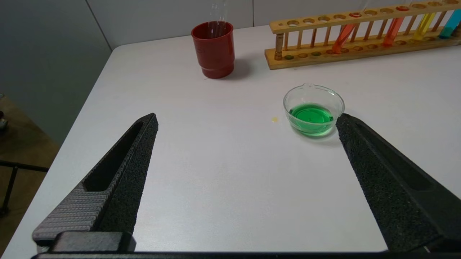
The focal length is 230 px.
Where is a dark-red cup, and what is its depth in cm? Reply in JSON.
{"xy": [214, 49], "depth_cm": 43.0}
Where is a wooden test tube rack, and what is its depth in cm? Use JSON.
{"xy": [313, 49], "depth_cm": 49.8}
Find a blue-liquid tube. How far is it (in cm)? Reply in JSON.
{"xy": [450, 27], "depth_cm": 47.0}
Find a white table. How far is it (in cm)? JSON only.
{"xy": [223, 172], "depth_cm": 32.7}
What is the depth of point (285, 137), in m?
0.36
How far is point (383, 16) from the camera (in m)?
0.42
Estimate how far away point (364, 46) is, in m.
0.49
